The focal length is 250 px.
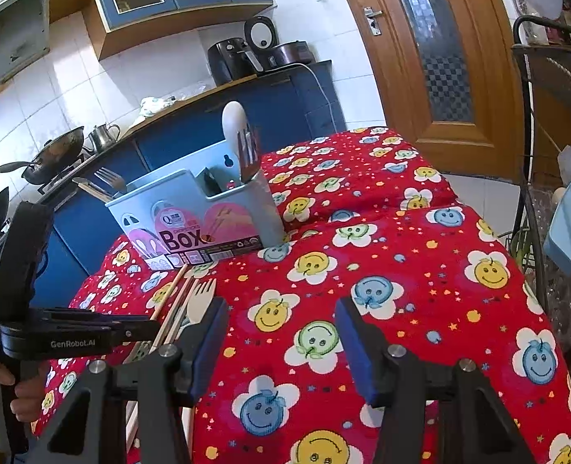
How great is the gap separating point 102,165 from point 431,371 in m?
0.883

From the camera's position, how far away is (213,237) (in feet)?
0.832

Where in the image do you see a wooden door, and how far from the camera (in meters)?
(424, 54), 0.935 meters

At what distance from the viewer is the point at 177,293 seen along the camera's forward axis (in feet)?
0.773

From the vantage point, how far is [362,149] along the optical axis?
389 millimetres

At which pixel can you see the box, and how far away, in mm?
(196,215), 239 mm

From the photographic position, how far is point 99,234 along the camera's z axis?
0.658m

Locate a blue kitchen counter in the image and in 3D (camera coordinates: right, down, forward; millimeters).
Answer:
(181, 144), at (-374, -316, 821)

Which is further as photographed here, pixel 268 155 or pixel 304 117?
pixel 304 117

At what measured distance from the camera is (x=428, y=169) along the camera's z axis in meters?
0.271

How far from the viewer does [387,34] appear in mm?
972

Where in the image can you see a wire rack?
[569, 87]

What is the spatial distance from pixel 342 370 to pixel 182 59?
5.386ft

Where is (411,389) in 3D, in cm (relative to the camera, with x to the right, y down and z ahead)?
(3.7, 4.5, 5.6)

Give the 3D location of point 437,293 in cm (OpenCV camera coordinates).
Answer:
(9.9, 4.0, 14.0)

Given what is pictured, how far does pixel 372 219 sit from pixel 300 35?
5.356 feet

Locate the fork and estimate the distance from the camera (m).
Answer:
(201,298), 0.206 m

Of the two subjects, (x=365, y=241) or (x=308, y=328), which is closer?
(x=308, y=328)

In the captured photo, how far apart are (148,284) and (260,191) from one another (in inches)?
7.05

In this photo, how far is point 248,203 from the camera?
0.234m

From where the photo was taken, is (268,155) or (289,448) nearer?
(289,448)

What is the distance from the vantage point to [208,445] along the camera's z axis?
103 millimetres
